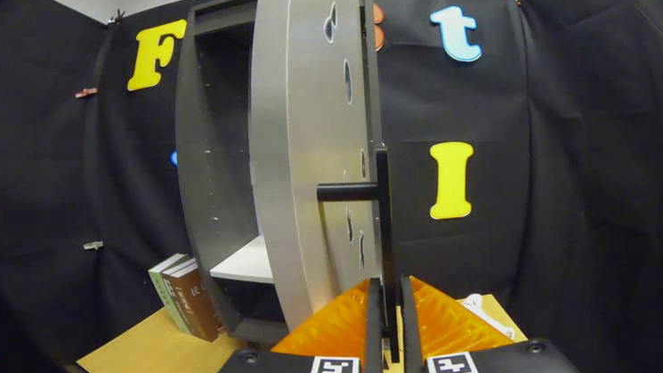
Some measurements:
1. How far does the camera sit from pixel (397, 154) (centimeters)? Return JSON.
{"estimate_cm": 71.2}
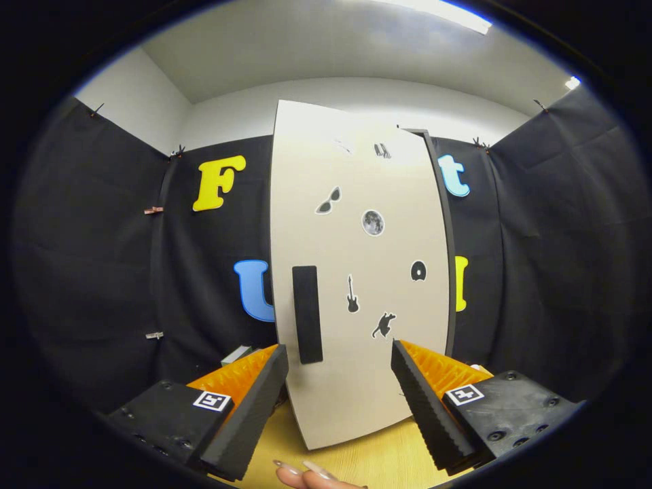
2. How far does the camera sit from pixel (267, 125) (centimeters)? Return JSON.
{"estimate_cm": 109.6}
